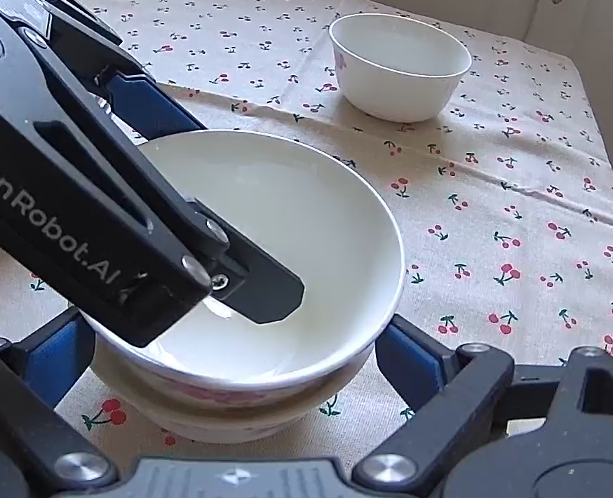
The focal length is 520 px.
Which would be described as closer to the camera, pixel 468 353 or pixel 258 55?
pixel 468 353

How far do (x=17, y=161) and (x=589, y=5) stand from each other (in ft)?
2.754

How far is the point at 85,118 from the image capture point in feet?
0.296

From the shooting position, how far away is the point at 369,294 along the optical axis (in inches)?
6.14

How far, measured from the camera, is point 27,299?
0.731 ft

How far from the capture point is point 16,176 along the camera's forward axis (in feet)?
0.222

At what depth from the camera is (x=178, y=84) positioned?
37.3 cm

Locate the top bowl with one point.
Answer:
(274, 247)

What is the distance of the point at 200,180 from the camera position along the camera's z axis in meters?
0.178

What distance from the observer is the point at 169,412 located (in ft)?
0.406

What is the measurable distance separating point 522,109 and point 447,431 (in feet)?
1.314

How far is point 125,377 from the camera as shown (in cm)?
12.7

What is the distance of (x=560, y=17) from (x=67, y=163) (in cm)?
82.4

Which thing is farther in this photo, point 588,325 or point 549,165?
point 549,165

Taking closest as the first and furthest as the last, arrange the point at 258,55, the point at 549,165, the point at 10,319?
1. the point at 10,319
2. the point at 549,165
3. the point at 258,55

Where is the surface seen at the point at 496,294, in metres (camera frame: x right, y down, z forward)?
(0.100, 0.025, 0.263)

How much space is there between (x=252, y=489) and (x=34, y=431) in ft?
0.105

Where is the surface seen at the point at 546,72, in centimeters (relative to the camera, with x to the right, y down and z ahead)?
(25.4, -17.3, 47.9)
